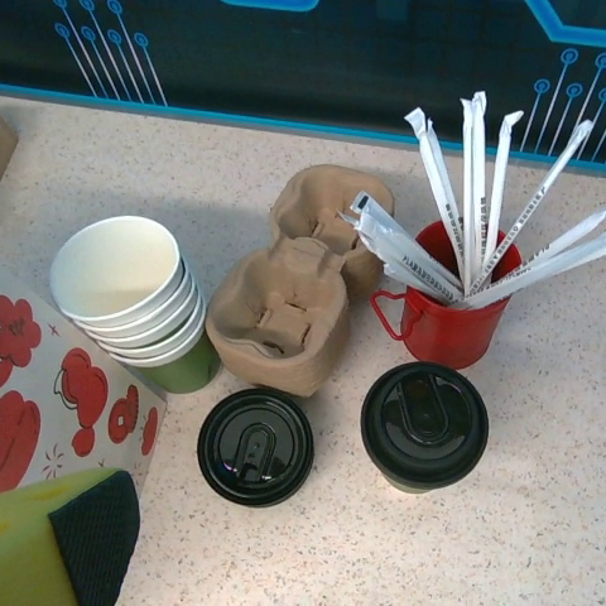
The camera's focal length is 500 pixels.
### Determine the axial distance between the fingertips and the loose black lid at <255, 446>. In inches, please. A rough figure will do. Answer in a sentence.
The forward offset of the loose black lid at <255, 446> from the gripper's fingertips along the tool axis is 10 in.

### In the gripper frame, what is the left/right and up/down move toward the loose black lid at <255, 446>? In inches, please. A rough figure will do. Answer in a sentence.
The gripper should go 4 in to the left and 8 in down.

